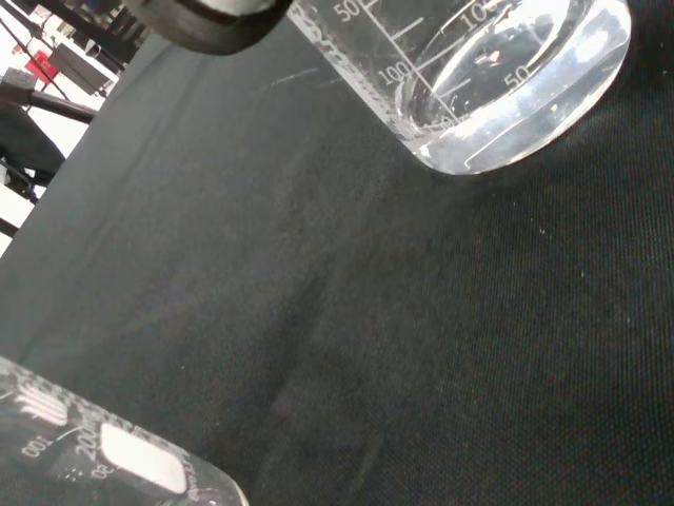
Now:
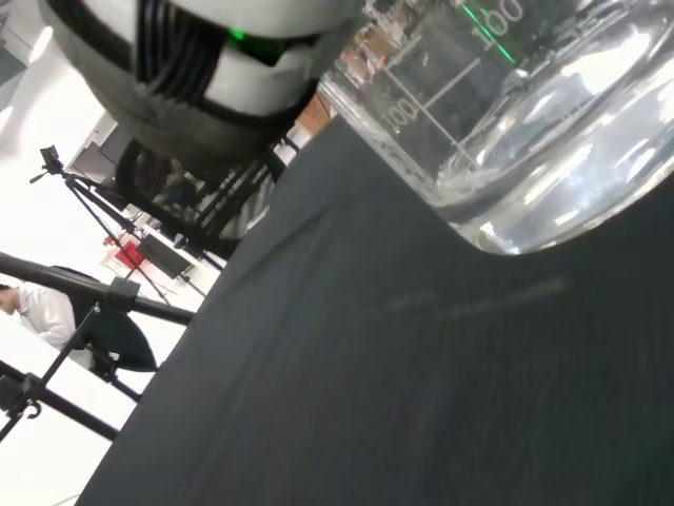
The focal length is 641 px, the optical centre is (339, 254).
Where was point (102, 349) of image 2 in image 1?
[17, 165]
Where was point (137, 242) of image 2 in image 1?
[48, 52]
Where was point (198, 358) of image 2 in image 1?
[98, 151]
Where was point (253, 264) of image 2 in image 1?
[156, 58]
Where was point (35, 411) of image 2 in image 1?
out of view
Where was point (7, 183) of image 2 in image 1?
out of view
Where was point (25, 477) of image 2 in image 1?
out of view
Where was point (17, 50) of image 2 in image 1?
out of view
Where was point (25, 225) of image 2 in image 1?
out of view
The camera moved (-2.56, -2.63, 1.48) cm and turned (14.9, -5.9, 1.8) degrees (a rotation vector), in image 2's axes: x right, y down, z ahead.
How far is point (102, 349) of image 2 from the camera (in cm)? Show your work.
Match in image 1: (17, 165)
Lens distortion: small
Without the rotation = (17, 165) rotated by (-14.9, 5.9, -1.8) degrees = (96, 342)
Shift in y = 342 - 349 = -7 px, too small to triangulate
Depth by eye ≈ 308.1 cm
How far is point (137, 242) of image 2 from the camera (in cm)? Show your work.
Match in image 1: (48, 52)
Lens distortion: small
Without the rotation = (48, 52) rotated by (-14.9, 5.9, -1.8) degrees = (132, 237)
Shift in x = 132 - 137 = -5 px, too small to triangulate
Depth by eye ≈ 505.9 cm
